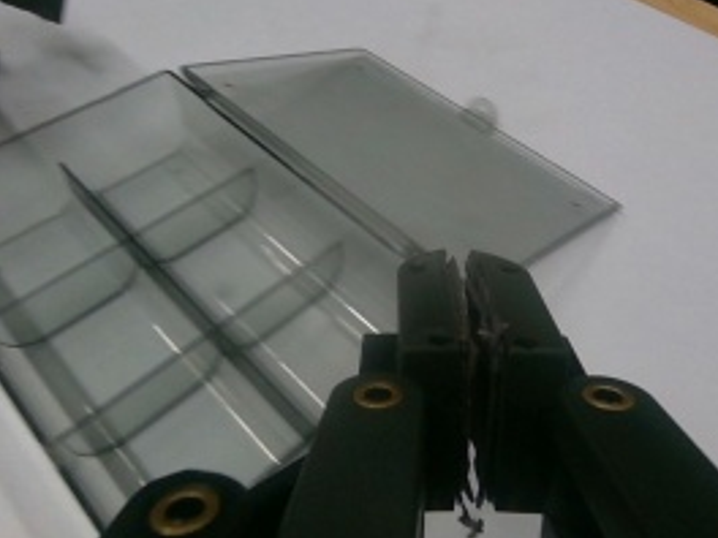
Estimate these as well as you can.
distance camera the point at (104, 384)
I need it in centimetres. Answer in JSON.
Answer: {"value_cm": 22.7}
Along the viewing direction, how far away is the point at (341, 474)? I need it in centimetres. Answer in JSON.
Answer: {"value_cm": 5.9}
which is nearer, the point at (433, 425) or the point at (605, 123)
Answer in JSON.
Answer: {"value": "point at (433, 425)"}
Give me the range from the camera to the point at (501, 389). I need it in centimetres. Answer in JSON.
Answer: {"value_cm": 7.6}
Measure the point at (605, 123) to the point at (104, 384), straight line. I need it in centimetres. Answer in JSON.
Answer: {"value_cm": 28.3}
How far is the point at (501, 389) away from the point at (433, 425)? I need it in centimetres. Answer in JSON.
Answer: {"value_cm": 1.0}
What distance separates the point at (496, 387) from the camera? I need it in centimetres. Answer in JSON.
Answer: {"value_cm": 7.7}
